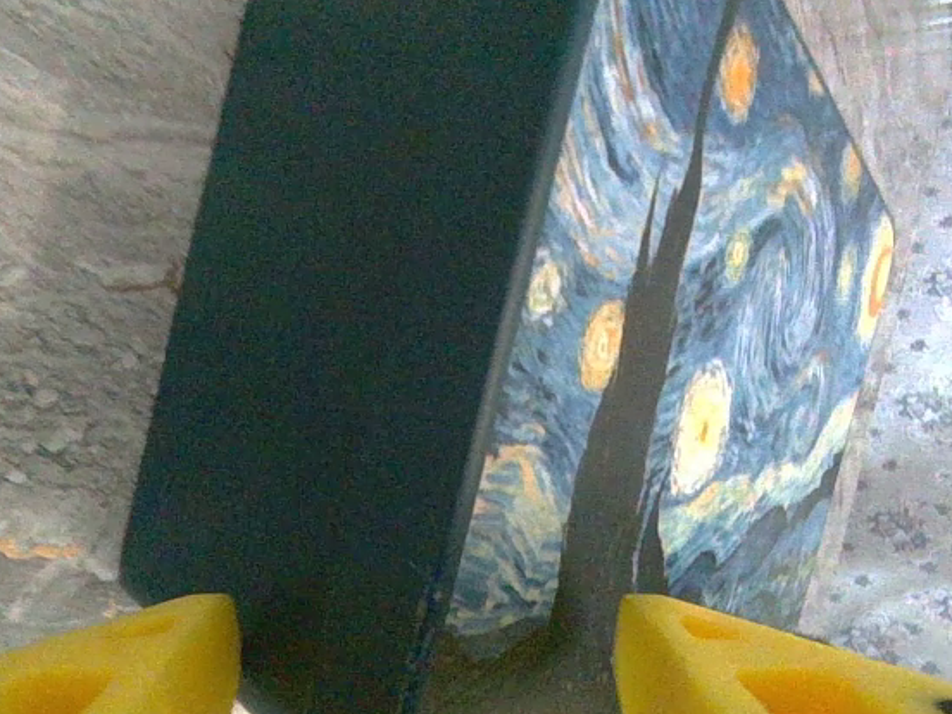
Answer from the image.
vertical offset, wrist-cam image, gripper line to the dark block at column 376, row 309
Use a full sentence.
Answer:
To bring the jaws onto the dark block at column 376, row 309 vertically in the wrist view, the gripper should travel 4.3 centimeters up.
How far must the jaws travel forward to reach the level of the dark block at column 376, row 309? Use a full sentence.
Answer:
Along the tool axis, the dark block at column 376, row 309 sits beyond the tool tip by 1.1 centimeters.
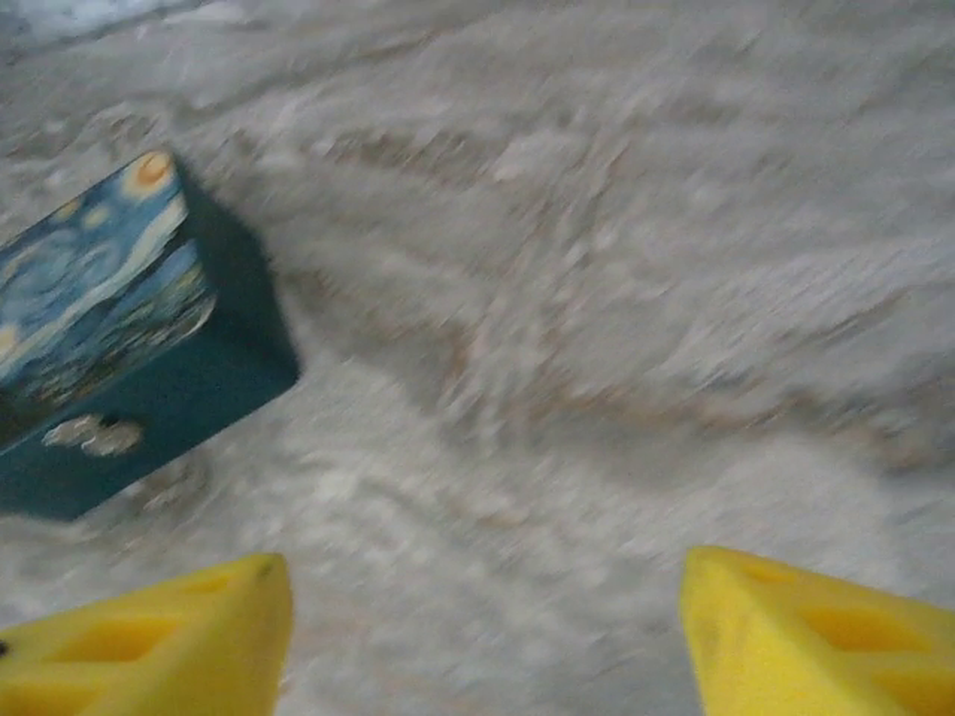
How far must the jaws travel forward to reach the level of the small silvery fitting at column 93, row 434? Use a full sentence.
Answer:
Along the tool axis, the small silvery fitting at column 93, row 434 sits beyond the tool tip by 15.6 centimeters.
